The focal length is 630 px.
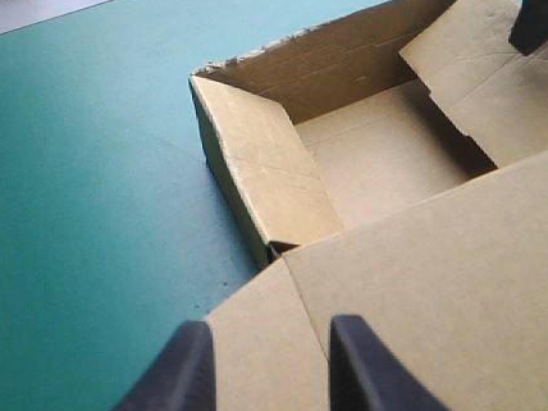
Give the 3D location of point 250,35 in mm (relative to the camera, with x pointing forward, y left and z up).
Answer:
(694, 26, 187)

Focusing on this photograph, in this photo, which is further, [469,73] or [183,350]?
[469,73]

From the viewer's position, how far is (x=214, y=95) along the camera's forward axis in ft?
1.53

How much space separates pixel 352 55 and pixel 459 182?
0.14 m

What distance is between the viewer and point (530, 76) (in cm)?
47.6

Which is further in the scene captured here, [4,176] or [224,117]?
[4,176]

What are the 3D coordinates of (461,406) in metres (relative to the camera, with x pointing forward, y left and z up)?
(0.301, -0.087, -0.094)

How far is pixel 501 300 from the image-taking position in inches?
12.62

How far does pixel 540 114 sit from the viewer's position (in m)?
0.47

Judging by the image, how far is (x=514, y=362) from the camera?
0.31m

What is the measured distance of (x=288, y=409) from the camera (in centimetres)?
29.8

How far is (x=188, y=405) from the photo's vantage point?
9.0 cm

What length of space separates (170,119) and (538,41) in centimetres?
33.9

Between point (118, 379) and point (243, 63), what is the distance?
0.26 m

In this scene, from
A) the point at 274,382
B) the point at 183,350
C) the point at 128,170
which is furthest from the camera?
the point at 128,170

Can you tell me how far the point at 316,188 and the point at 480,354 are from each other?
0.22m

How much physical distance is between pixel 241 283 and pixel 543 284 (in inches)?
9.86

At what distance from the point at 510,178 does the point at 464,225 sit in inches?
1.58

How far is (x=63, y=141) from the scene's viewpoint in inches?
24.33

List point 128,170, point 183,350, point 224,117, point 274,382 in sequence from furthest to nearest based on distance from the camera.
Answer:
point 128,170, point 224,117, point 274,382, point 183,350

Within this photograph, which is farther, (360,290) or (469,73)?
(469,73)

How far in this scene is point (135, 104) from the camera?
641 mm

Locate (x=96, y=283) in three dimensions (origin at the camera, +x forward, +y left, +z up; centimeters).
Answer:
(52.2, 14.6, -6.4)
